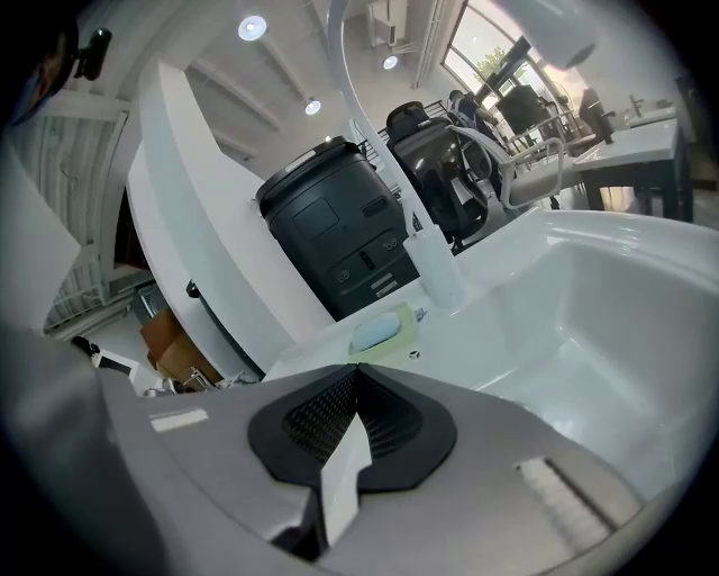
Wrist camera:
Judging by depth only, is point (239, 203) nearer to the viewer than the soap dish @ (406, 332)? Nope.
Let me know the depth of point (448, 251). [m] Point (448, 251) sits about 0.213 meters away.
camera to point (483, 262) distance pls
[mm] Point (483, 262) sits about 239 millimeters away.
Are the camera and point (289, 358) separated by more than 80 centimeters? Nope.
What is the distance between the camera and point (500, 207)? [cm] Approximately 87.3 centimeters.
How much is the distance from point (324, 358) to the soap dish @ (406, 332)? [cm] The distance is about 18.0 centimeters.
